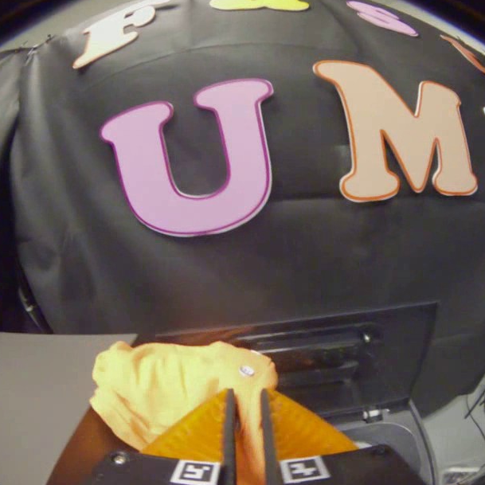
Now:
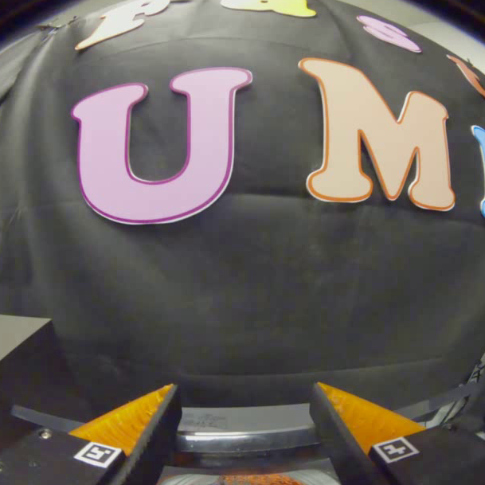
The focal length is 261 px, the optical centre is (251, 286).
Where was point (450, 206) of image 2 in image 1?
[473, 190]
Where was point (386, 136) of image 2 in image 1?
[407, 132]
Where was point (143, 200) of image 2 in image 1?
[194, 213]
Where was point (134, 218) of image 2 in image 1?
[187, 231]
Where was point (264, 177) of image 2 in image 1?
[299, 182]
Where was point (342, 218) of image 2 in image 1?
[375, 213]
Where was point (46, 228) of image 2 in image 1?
[100, 246]
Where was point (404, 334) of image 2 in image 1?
[440, 314]
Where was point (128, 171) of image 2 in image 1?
[174, 188]
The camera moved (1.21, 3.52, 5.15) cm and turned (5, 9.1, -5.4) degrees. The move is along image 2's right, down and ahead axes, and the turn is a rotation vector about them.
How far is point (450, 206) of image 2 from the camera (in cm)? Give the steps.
Match in image 1: (473, 190)
Lens distortion: too large to triangulate
Estimated depth ≈ 37.9 cm
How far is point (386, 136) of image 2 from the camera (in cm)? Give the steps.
Match in image 1: (407, 132)
Lens distortion: too large to triangulate
Estimated depth ≈ 30.8 cm
